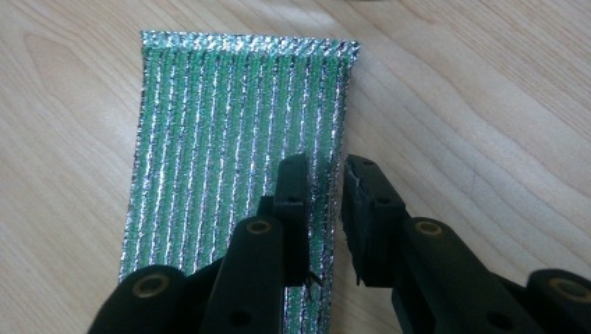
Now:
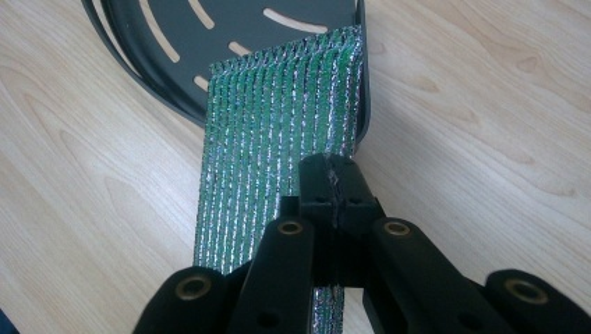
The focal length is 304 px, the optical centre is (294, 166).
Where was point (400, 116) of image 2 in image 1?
out of view
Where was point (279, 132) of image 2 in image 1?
moved
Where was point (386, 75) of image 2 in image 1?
out of view
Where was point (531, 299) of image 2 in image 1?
on the gripper
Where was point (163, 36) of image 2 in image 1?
out of view
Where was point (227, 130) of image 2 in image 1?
moved
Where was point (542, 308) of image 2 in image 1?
on the gripper
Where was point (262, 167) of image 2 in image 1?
moved
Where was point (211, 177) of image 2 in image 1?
moved
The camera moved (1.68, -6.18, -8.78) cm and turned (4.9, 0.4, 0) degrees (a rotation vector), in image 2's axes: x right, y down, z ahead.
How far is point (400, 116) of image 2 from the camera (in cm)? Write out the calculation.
In image 1: out of view, so can't triangulate
Depth by eye: about 22.8 cm
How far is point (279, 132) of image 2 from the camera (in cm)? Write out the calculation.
In image 1: it moved, so can't triangulate
Depth by eye: about 13.6 cm
